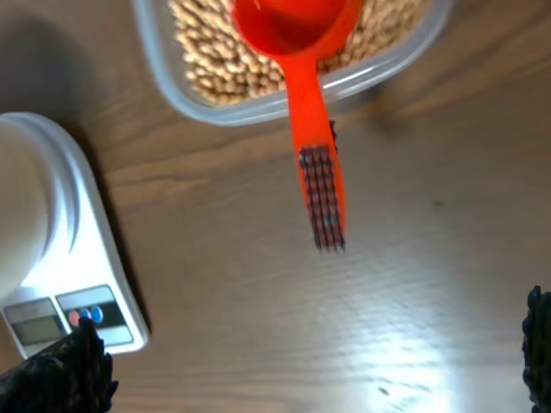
- Which one is more in the foreground, the spot at pixel (281, 317) or the spot at pixel (259, 12)?
= spot at pixel (259, 12)
- How far from the camera would you say the spot at pixel (198, 318) is (inches)? Round it. Just the number.
= 14
- Compute the depth of the spot at pixel (134, 105) in camera coordinates. In inches, please. Round it. Just the number.
= 13
- What's the depth to the spot at pixel (7, 116) (inches)? Round it. Just the number.
= 14
- At what distance from the camera does the spot at pixel (471, 325) appear (inches)? Round it. Just the number.
= 10
- Please report the distance between the lens and the spot at pixel (499, 401). In inches, please. Round it. Just the number.
= 10
